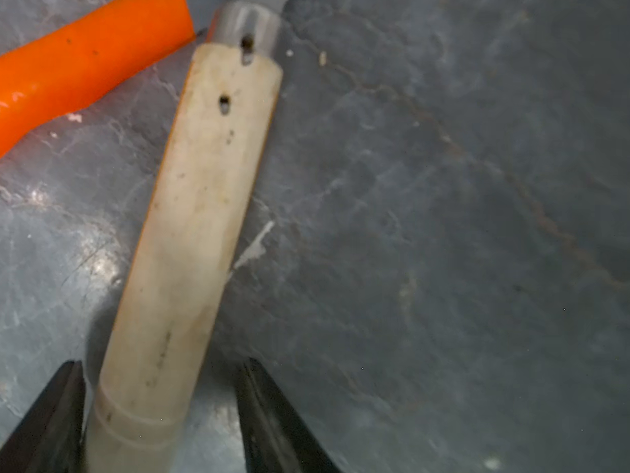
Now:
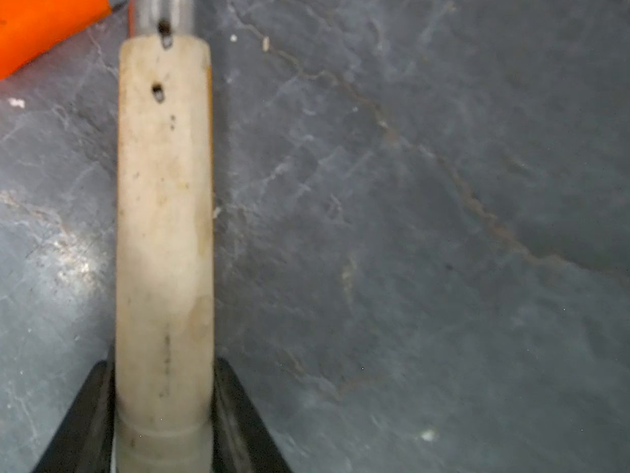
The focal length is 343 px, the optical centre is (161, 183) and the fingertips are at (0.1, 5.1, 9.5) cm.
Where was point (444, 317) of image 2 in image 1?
[512, 340]
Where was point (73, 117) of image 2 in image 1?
[128, 131]
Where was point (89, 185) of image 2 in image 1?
[142, 197]
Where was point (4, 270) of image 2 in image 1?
[59, 277]
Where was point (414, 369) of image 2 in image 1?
[478, 393]
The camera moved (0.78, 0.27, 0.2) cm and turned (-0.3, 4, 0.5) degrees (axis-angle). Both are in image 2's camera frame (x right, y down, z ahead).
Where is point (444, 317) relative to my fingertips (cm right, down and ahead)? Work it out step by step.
In image 1: (512, 340)
Lens distortion: small
With the camera's turn undone = (512, 340) rotated by (0.3, -4, -0.5) degrees = (467, 325)
Shift in x = 467 - 444 = 23 px
Pixels from centre = 467 - 161 = 306 px
Depth = (focal length * move right - pixels from centre * move ahead) / shift = (343 * 0.78 - 306 * 0.2) / 23 = (267.54 - 61.2) / 23 = 206.34 / 23 = 9.0 cm
Right of the camera ≈ 7.4 cm
Down from the camera ≈ 3.3 cm
Offset = (right, down, depth) - fingertips = (7.4, 3.3, 9.0) - (0.1, 5.1, 9.5) = (7.3, -1.8, -0.5) cm
If I closed now, would that point be between the fingertips? no
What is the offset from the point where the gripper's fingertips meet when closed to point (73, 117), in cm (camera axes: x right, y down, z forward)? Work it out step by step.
In image 1: (128, 131)
Lens distortion: small
With the camera's turn undone = (128, 131) rotated by (0.3, -4, -0.5) degrees = (103, 129)
Shift in x = 103 - 73 = 30 px
Pixels from centre = 103 - 161 = -58 px
Depth = (focal length * move right - pixels from centre * move ahead) / shift = (343 * 0.78 - (-58) * 0.2) / 30 = (267.54 - (-11.6)) / 30 = 279.14 / 30 = 9.3 cm
Right of the camera = (x - centre x) * depth / focal length = (73 - 161) * 9.3 / 343 = -2.4 cm
Down from the camera = (y - centre y) * depth / focal length = (117 - 183) * 9.3 / 343 = -1.8 cm
Offset = (right, down, depth) - fingertips = (-2.4, -1.8, 9.3) - (0.1, 5.1, 9.5) = (-2.5, -6.9, -0.2) cm
If I closed now, would that point be between the fingertips? no
